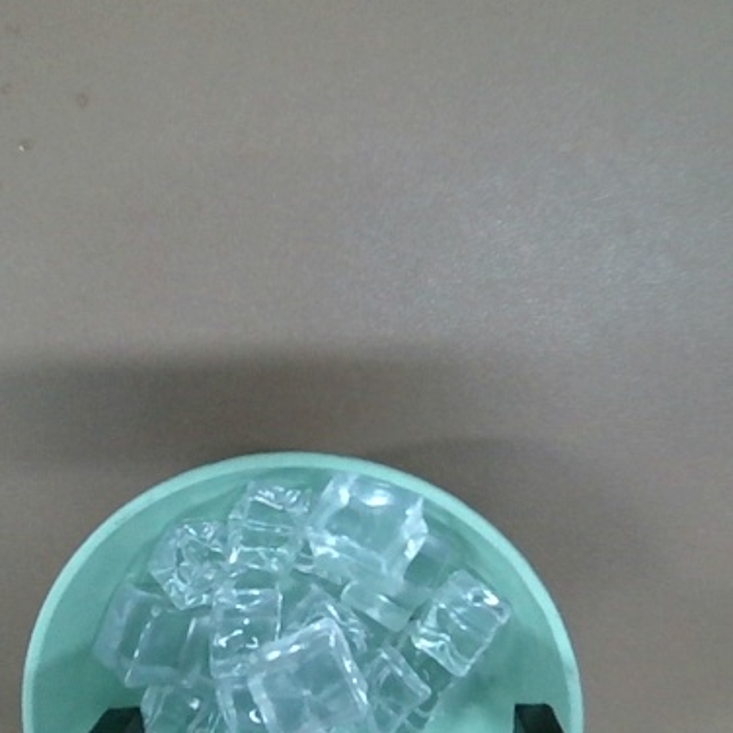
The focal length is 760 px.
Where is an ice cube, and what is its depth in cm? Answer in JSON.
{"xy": [367, 527], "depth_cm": 19.3}
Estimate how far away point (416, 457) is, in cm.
22.3
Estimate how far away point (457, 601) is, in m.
0.202
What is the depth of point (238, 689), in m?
0.212
